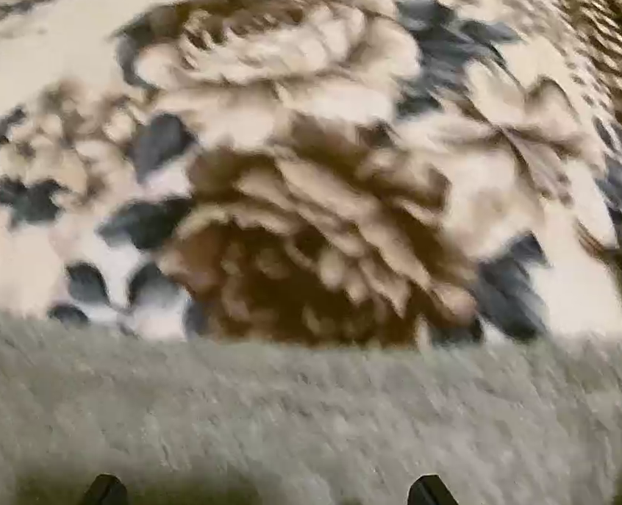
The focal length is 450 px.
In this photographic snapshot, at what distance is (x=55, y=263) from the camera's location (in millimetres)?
194

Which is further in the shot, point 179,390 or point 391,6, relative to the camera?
point 391,6

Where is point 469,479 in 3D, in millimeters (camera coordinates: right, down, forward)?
(66, 87, 156)

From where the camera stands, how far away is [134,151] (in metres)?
0.230

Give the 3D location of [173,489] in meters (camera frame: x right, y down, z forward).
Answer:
(-0.052, 0.088, 0.147)

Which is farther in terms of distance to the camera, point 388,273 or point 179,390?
point 388,273

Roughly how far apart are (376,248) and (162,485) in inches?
6.02

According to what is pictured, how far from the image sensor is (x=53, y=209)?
8.12 inches

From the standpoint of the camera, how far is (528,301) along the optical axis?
232 mm

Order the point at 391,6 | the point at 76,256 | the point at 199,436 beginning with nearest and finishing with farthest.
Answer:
the point at 199,436, the point at 76,256, the point at 391,6

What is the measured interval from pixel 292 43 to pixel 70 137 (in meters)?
0.152

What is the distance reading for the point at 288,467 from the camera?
0.153 metres

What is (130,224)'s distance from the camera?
214 mm

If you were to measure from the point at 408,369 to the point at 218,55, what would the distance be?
220 mm

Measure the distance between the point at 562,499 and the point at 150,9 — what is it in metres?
0.386

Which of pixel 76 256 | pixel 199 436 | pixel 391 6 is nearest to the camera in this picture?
pixel 199 436

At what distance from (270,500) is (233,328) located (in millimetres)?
82

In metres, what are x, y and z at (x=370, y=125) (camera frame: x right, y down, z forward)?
(0.036, -0.078, 0.265)

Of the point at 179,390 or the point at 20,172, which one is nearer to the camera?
the point at 179,390

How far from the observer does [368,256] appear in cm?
23.0

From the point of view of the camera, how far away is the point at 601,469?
16.1 cm

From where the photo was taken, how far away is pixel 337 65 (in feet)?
0.920

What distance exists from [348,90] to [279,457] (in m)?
0.219
